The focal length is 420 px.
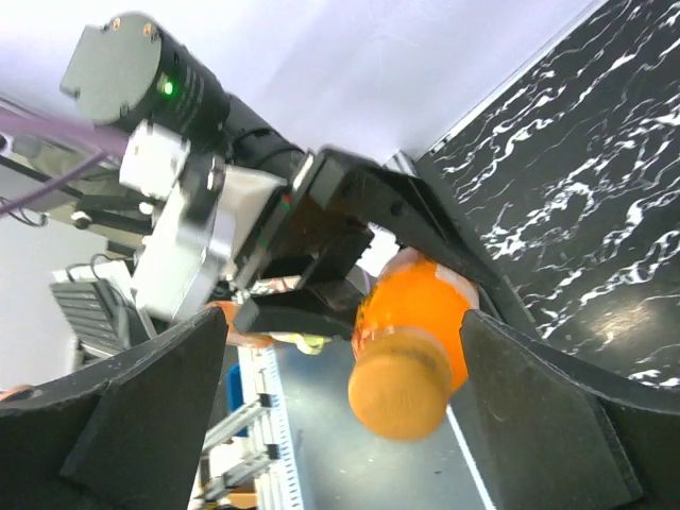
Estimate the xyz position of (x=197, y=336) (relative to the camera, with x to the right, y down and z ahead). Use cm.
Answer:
(-4.3, 2.2, 12.0)

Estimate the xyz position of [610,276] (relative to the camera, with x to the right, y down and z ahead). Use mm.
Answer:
(331, 21, 513)

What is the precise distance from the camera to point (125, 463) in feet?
0.266

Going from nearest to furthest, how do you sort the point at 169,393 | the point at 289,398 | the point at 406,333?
1. the point at 169,393
2. the point at 406,333
3. the point at 289,398

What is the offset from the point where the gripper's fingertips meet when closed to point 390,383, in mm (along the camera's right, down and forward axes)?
(19, 28, 9)

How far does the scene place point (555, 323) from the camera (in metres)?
0.542

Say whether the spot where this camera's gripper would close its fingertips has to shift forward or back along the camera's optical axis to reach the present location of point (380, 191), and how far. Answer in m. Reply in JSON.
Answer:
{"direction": "forward", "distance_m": 0.044}

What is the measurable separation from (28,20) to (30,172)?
7.94 inches

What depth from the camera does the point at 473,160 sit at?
28.09 inches

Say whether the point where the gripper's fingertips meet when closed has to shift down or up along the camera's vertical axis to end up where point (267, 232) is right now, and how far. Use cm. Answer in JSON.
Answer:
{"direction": "up", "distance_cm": 3.2}

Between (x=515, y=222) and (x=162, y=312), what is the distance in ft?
1.880

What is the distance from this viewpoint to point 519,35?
708mm

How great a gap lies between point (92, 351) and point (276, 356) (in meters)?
0.380

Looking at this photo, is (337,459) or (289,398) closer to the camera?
(337,459)

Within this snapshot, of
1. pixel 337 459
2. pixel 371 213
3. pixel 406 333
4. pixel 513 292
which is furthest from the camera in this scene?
pixel 337 459

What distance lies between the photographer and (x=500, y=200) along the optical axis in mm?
653

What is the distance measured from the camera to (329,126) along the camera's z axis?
2.499ft

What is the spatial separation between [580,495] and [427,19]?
0.723 metres

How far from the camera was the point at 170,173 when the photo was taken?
0.145 meters

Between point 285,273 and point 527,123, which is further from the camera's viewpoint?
point 527,123

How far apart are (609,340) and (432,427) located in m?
0.439

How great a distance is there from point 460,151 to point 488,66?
0.162 m

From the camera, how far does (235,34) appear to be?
603mm

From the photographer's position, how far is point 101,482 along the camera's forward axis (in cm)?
7.3

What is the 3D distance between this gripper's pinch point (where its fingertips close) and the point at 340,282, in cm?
13.1

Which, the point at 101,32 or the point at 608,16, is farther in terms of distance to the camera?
the point at 608,16

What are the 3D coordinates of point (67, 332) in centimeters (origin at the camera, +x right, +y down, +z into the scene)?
(-137.6, 36.0, 204.7)
